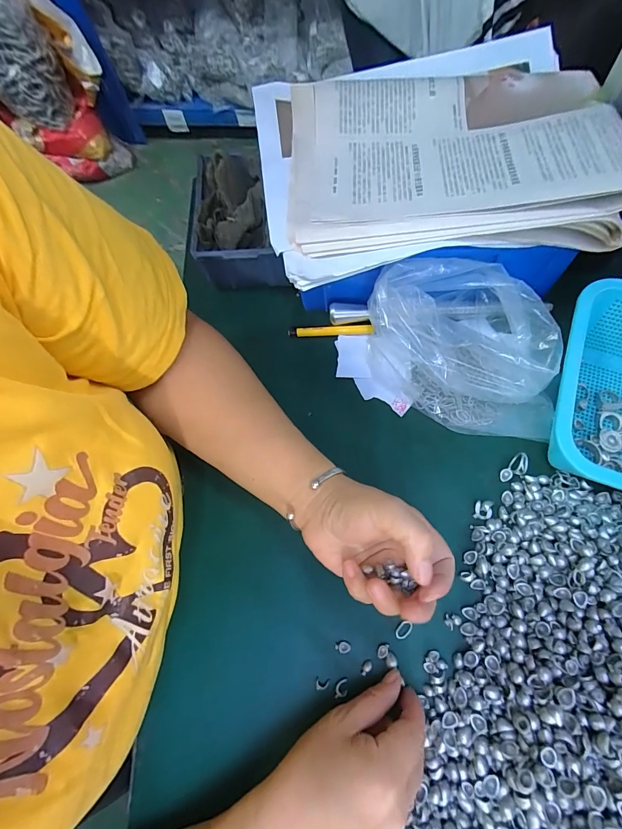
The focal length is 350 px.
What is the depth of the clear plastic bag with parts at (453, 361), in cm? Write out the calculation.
Opposite edges: (368, 350), (562, 350)
True span ≈ 18.2 cm
Span in pixels = 562 - 368 = 194 px
Distance = focal length × true span / span in pixels = 350 × 18.2 / 194 = 32.8 cm
